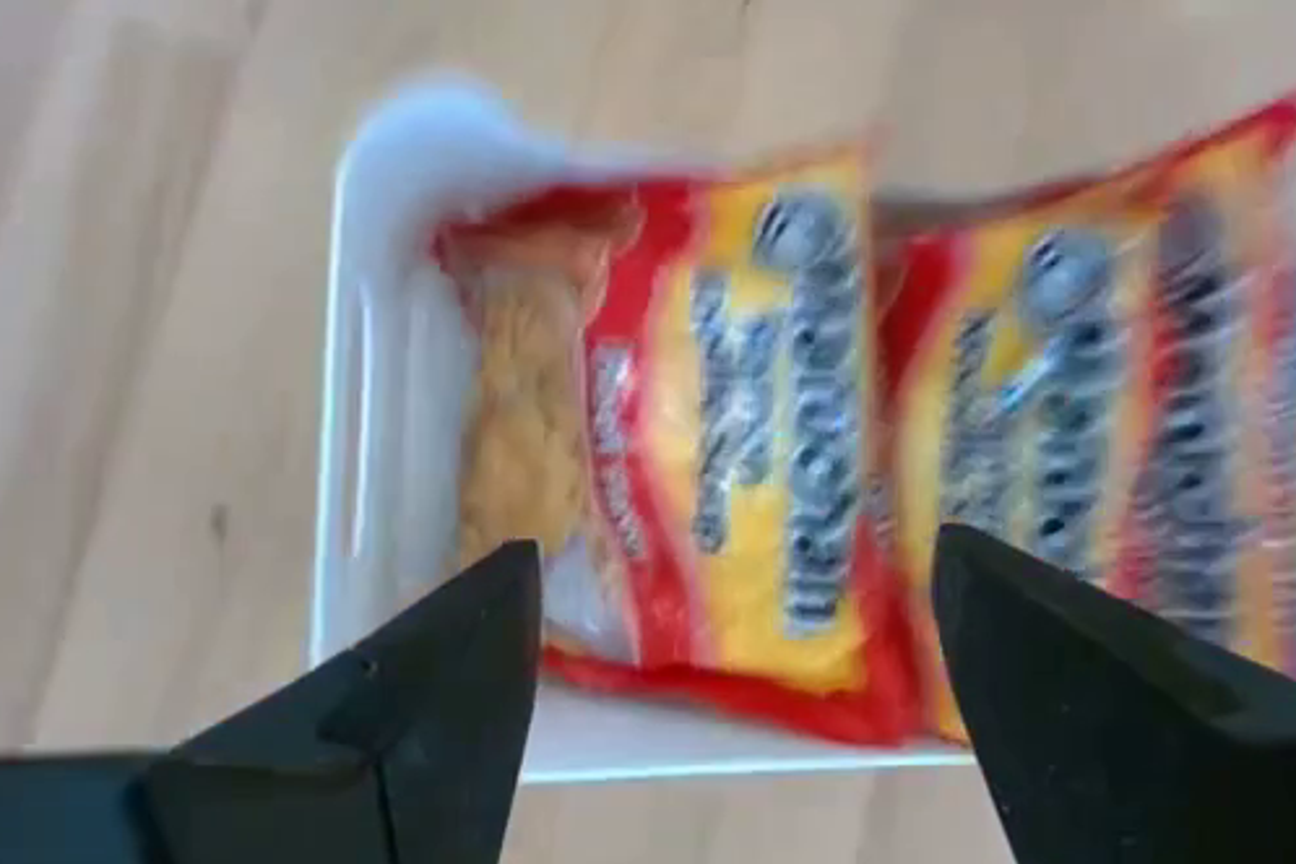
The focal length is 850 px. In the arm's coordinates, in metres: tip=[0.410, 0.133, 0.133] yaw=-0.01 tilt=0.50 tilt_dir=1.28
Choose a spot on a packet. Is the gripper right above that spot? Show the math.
Packet: at (675, 441)
Spot straight below the gripper: (632, 568)
Error right in the image ≈ 0.009 m
Error up in the image ≈ 0.028 m
Image right, in the arm's axes = (cos(yaw), sin(yaw)) = (cos(-0.01), sin(-0.01)) = (1.000, -0.010)
Image up, in the arm's axes = (-sin(yaw), cos(yaw)) = (0.010, 1.000)
Move = error right × image right + error up × image up = 0.009 × (1.000, -0.010) + 0.028 × (0.010, 1.000) = (0.009, 0.028) m
New position = tip + move = (0.410, 0.133) + (0.009, 0.028) = (0.419, 0.161) m
Length of the move = √(0.009² + 0.028²) = 0.029 m
Lined up (within 0.02 m)? 0.029 ≥ 0.02, so no
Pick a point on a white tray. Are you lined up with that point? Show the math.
White tray: at (443, 157)
Spot straight below the gripper: (632, 568)
Error right in the image ≈ -0.049 m
Error up in the image ≈ 0.115 m
Image right, in the arm's axes = (cos(yaw), sin(yaw)) = (cos(-0.01), sin(-0.01)) = (1.000, -0.010)
Image up, in the arm's axes = (-sin(yaw), cos(yaw)) = (0.010, 1.000)
Move = error right × image right + error up × image up = -0.049 × (1.000, -0.010) + 0.115 × (0.010, 1.000) = (-0.048, 0.115) m
New position = tip + move = (0.410, 0.133) + (-0.048, 0.115) = (0.362, 0.248) m
Length of the move = √((-0.048)² + 0.115²) = 0.125 m
Lined up (within 0.02 m)? 0.125 ≥ 0.02, so no
